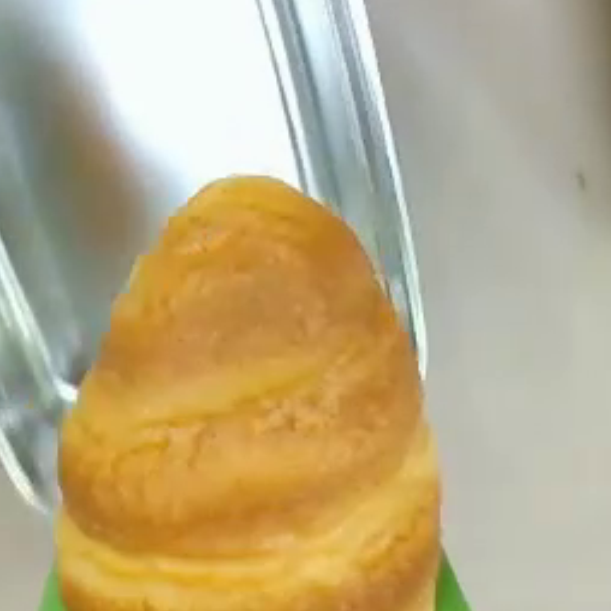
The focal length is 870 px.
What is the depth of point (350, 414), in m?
0.098
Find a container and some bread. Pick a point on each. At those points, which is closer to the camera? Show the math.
Container: at (73, 49), depth ≈ 25.1 cm
Bread: at (248, 475), depth ≈ 9.7 cm
Comparison: 9.7 < 25.1
Closer to the camera: bread
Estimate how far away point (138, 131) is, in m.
0.266
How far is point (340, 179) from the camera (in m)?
0.263
